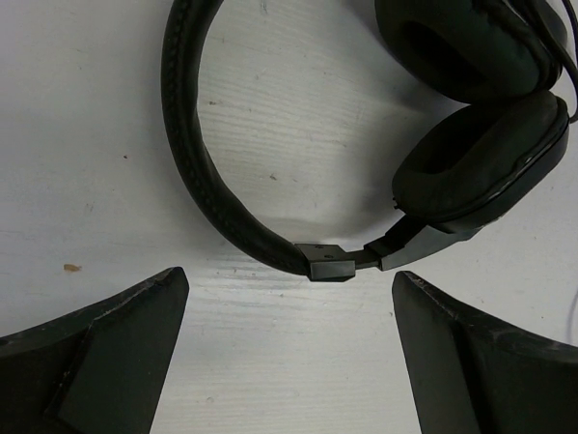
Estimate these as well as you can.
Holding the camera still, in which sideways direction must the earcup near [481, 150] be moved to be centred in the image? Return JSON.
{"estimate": "left"}

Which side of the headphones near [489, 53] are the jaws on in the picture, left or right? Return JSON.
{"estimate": "left"}

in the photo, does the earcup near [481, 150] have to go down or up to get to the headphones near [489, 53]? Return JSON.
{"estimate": "up"}

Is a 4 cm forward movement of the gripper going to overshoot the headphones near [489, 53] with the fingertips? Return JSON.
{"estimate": false}

